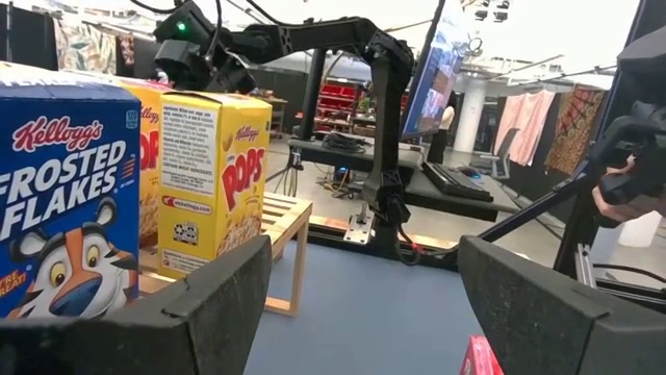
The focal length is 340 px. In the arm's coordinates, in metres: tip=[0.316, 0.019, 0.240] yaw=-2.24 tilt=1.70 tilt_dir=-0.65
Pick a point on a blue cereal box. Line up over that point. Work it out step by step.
Blue cereal box: at (70, 151)
Spot straight below the gripper: below the image
Error right in the image ≈ -0.106 m
Error up in the image ≈ 0.012 m
Image right, in the arm's axes = (cos(yaw), sin(yaw)) = (cos(-2.24), sin(-2.24)) = (-0.620, -0.784)
Image up, in the arm's axes = (-sin(yaw), cos(yaw)) = (0.784, -0.620)
Move = error right * image right + error up * image up = -0.106 * (-0.620, -0.784) + 0.012 * (0.784, -0.620) = (0.075, 0.076) m
New position = tip + move = (0.316, 0.019) + (0.075, 0.076) = (0.391, 0.095) m
Length of the move = sqrt(0.075^2 + 0.076^2) = 0.107 m
Lined up before the move (within 0.02 m)? 0.107 >= 0.02, so no
